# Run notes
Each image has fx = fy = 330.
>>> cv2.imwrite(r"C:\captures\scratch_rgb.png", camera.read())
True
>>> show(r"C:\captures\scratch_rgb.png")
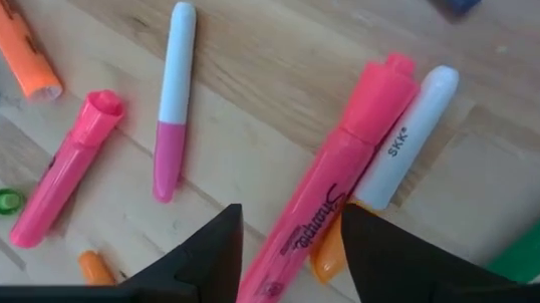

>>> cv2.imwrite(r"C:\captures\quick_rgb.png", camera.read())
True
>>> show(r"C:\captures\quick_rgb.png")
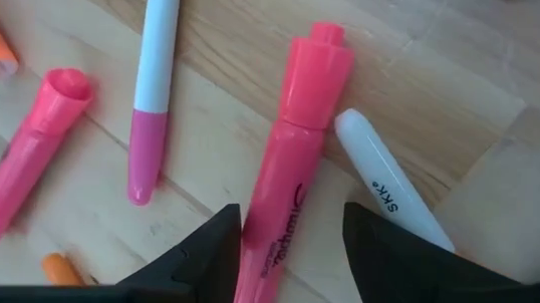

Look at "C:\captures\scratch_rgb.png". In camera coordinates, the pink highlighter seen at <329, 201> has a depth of 11.7 cm.
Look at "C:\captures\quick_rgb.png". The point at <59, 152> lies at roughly 15.1 cm from the camera.
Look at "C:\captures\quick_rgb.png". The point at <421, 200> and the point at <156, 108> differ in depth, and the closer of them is the point at <421, 200>.
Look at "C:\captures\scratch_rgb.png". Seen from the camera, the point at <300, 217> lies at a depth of 12.0 cm.
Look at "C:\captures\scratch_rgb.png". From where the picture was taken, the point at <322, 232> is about 12.3 cm away.
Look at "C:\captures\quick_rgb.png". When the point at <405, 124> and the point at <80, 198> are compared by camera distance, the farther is the point at <80, 198>.
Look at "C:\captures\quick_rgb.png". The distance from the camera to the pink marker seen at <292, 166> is 9.7 cm.
